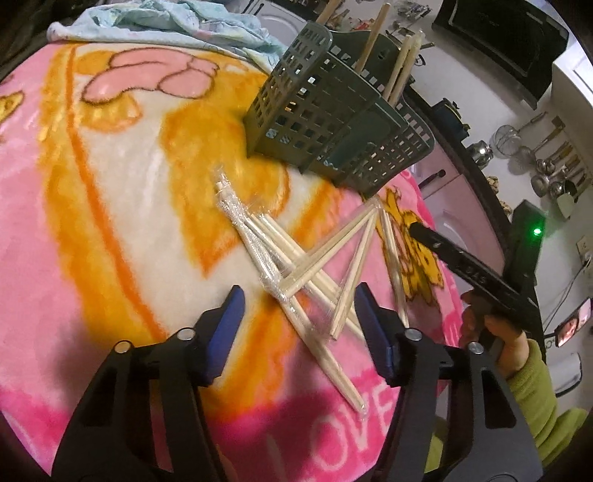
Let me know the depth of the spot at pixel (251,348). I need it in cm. Approximately 11.1cm
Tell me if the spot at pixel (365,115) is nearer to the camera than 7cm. No
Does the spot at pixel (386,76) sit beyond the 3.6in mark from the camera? Yes
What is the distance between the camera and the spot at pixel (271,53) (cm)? Approximately 31.7cm
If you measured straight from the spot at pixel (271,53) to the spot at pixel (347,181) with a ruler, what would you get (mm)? Approximately 296mm
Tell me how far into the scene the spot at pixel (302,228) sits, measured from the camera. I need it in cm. Approximately 17.9cm
